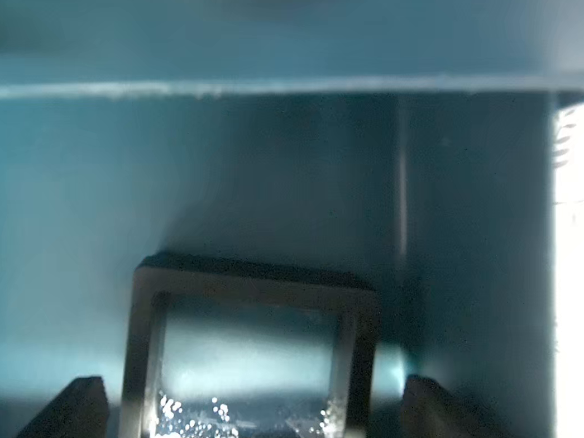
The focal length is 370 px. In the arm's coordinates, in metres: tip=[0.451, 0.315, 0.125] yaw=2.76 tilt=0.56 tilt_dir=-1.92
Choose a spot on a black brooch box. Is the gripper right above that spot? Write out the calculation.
Black brooch box: at (246, 370)
Going straight down, the gripper lands at: (256, 361)
Error right in the picture ≈ -0.003 m
Error up in the picture ≈ -0.003 m
Picture right, in the arm's axes = (cos(yaw), sin(yaw)) = (cos(2.76), sin(2.76)) = (-0.928, 0.372)
Picture up, in the arm's axes = (-sin(yaw), cos(yaw)) = (-0.372, -0.928)
Move = error right · picture right + error up · picture up = -0.003 · (-0.928, 0.372) + (-0.003) · (-0.372, -0.928) = (0.004, 0.002) m
New position = tip + move = (0.451, 0.315) + (0.004, 0.002) = (0.455, 0.317) m
Distance to move = √(0.004² + 0.002²) = 0.004 m
Lined up (within 0.02 m)? 0.004 < 0.02, so yes
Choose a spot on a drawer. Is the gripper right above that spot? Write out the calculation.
Drawer: at (12, 238)
Going straight down, the gripper lands at: (256, 361)
Error right in the picture ≈ -0.081 m
Error up in the picture ≈ 0.036 m
Picture right, in the arm's axes = (cos(yaw), sin(yaw)) = (cos(2.76), sin(2.76)) = (-0.928, 0.372)
Picture up, in the arm's axes = (-sin(yaw), cos(yaw)) = (-0.372, -0.928)
Move = error right · picture right + error up · picture up = -0.081 · (-0.928, 0.372) + 0.036 · (-0.372, -0.928) = (0.062, -0.064) m
New position = tip + move = (0.451, 0.315) + (0.062, -0.064) = (0.513, 0.251) m
Distance to move = √(0.062² + (-0.064)²) = 0.089 m
Lined up (within 0.02 m)? 0.089 ≥ 0.02, so no
